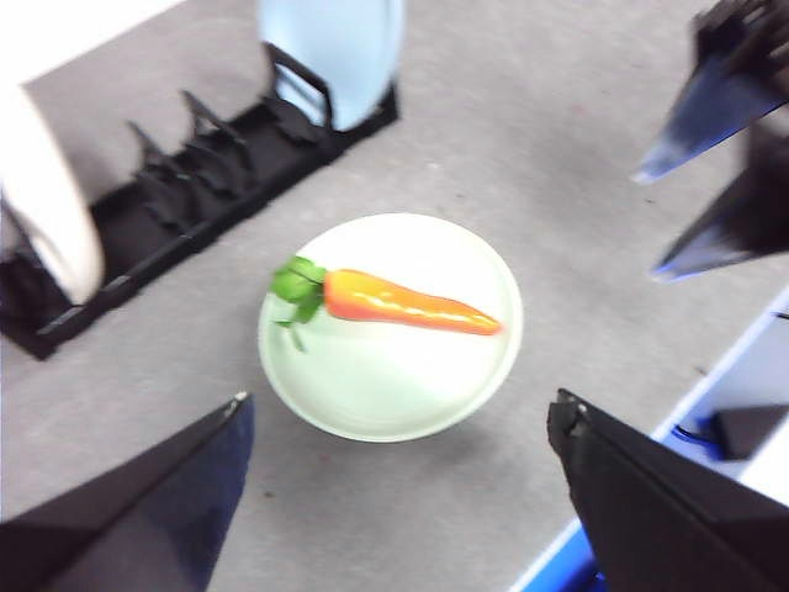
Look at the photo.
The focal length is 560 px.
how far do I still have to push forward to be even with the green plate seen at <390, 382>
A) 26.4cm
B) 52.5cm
A
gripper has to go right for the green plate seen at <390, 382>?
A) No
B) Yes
A
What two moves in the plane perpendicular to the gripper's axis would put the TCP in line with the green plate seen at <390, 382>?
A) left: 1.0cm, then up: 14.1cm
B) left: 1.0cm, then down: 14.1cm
B
